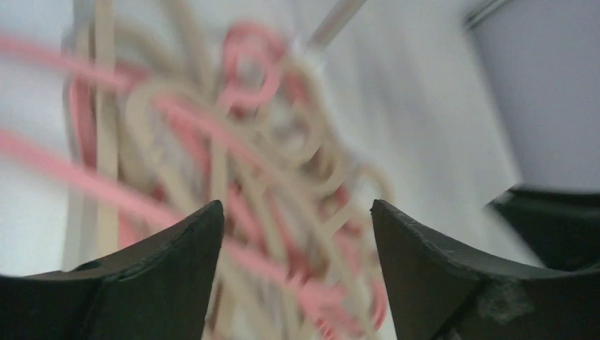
Would you say the spot at (206, 298) sits under 0.3 m away from the camera? Write 1 for yes and 0 for no.
Answer: 1
What distance separates the spot at (163, 108) from the camera (m)? Round it. Leave out the unit.
Answer: 0.32
What's the depth to the spot at (507, 157) (m)? Round it. Leave out the unit.
Answer: 0.65
Checking: how far is the spot at (429, 243) from my camera right now (m)? Round it. Leave out the unit.
Answer: 0.09
Please tell me the depth of the spot at (364, 32) as seen from the camera. (Unit: m) Round it. Leave out the unit.
Answer: 0.54
From the camera's point of view, is the spot at (191, 169) or the spot at (514, 177) farther away?
Answer: spot at (514, 177)
